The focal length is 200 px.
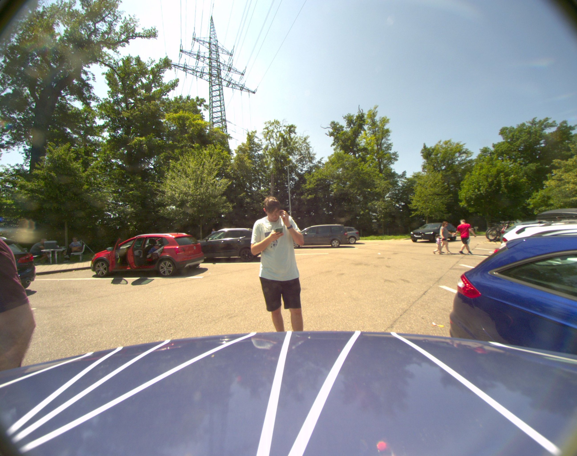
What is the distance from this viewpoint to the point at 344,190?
90.5 feet

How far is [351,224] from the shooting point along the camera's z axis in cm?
3018

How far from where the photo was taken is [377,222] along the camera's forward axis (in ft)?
117

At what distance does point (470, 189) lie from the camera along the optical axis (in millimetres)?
25518

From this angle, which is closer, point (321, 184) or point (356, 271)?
point (356, 271)

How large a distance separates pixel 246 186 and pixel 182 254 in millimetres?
18879

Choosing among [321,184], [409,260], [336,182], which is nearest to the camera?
[409,260]

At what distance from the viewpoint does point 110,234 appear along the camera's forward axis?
18384 millimetres

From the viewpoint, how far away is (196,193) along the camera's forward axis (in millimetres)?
15058

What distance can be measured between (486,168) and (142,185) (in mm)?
40174

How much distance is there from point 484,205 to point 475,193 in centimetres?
271

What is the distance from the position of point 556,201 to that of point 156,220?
3345cm

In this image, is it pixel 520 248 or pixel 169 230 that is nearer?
pixel 520 248

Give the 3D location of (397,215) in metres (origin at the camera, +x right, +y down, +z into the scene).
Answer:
(19.16, -2.65, 36.03)

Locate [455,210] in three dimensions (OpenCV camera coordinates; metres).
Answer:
(31.20, -3.76, 38.19)

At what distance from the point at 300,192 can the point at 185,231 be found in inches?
578

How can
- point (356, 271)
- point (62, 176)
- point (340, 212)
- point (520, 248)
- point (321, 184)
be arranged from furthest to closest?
point (340, 212) > point (321, 184) > point (62, 176) > point (356, 271) > point (520, 248)

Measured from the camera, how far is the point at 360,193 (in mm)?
26287

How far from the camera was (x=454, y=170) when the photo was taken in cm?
3787

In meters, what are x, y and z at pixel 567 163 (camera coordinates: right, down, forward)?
(19.36, -4.67, 14.09)

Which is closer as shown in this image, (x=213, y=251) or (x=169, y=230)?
(x=213, y=251)

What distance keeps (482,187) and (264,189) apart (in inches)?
1070

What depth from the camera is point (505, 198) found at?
23.5 m
